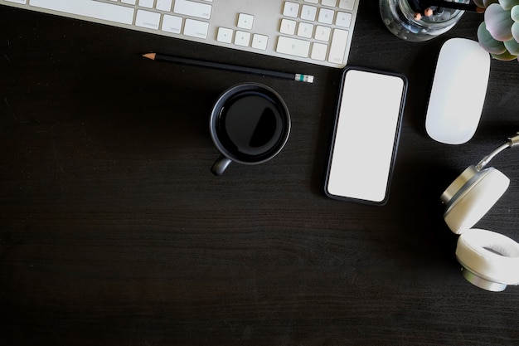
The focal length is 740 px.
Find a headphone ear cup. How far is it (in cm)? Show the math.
Location: (473, 197)
Edges: (447, 224), (500, 172)
Span in pixels = √((500 - 447)² + (224 - 172)²) = 74 px
Physical span ≈ 7.7 cm
Distance from the camera = focal length · physical span / span in pixels = 740 · 7.7 / 74 = 77.0 cm
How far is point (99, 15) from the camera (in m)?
0.769
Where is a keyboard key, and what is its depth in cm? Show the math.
Location: (338, 46)
Edges: (335, 62), (341, 30)
Span in pixels = √((341 - 335)² + (62 - 30)²) = 33 px
Physical span ≈ 3.5 cm
Distance from the camera = focal length · physical span / span in pixels = 740 · 3.5 / 33 = 78.5 cm
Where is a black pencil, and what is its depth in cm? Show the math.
Location: (229, 66)
Edges: (143, 55), (312, 80)
Span in pixels = √((312 - 143)² + (80 - 55)²) = 171 px
Physical span ≈ 18.0 cm
Distance from the camera = focal length · physical span / span in pixels = 740 · 18.0 / 171 = 77.9 cm
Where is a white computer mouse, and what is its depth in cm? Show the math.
Location: (458, 91)
Edges: (448, 143), (468, 40)
Span in pixels = √((468 - 448)² + (143 - 40)²) = 105 px
Physical span ≈ 11.2 cm
Distance from the camera = focal length · physical span / span in pixels = 740 · 11.2 / 105 = 78.9 cm
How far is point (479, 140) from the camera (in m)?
0.807
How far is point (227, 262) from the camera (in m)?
0.810
